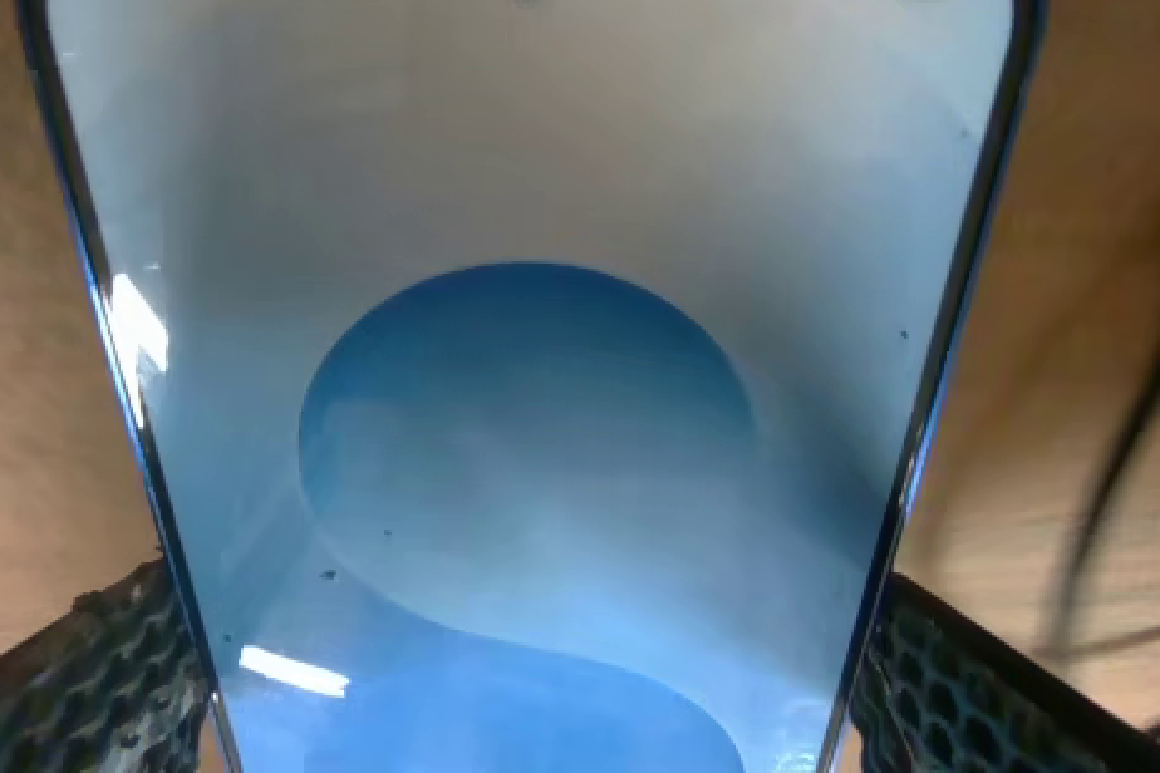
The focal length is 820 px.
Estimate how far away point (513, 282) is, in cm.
6.8
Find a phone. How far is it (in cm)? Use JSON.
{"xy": [531, 156], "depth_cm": 6.3}
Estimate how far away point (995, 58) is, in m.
0.06
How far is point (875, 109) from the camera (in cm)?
6.1
